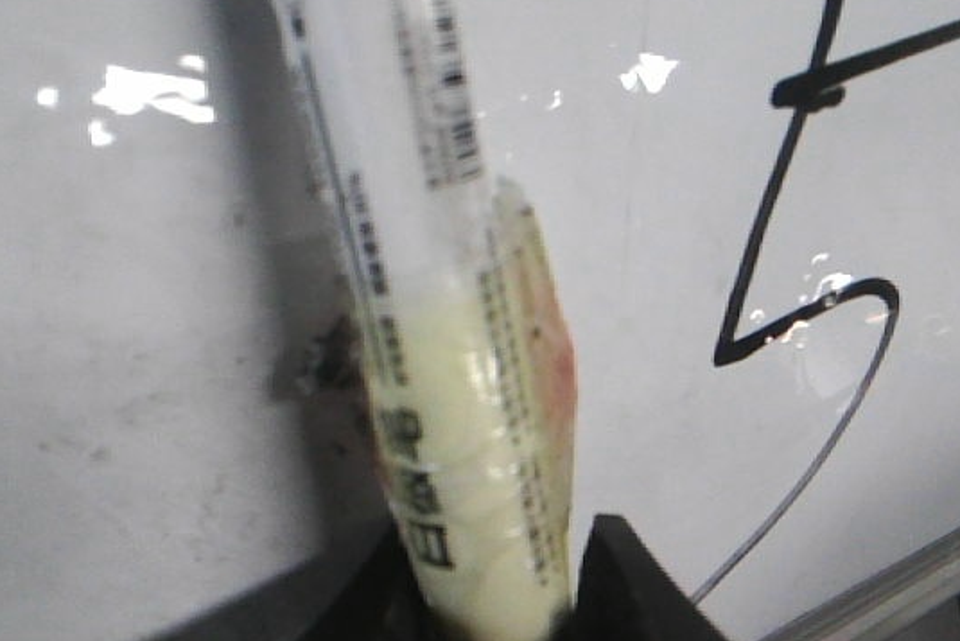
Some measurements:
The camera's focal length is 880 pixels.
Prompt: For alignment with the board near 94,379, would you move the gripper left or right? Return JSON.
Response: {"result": "left"}

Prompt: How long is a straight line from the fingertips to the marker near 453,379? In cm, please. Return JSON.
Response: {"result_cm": 4.4}

